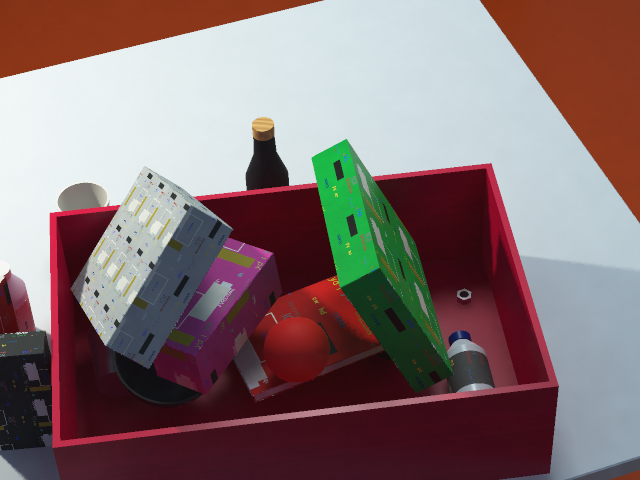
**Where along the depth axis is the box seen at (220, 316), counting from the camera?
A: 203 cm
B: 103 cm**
A

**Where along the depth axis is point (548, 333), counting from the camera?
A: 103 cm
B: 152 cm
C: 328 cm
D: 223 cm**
D

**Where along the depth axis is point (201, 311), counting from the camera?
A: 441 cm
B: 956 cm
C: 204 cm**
C

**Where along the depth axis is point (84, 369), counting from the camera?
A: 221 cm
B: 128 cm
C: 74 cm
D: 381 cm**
A

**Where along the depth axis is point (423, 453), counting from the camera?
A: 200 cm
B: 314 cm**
A

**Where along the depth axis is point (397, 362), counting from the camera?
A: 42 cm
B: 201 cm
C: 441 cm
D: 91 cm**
B

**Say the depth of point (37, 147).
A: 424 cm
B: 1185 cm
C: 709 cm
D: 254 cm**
D

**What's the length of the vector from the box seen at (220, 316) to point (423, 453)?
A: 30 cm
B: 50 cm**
A

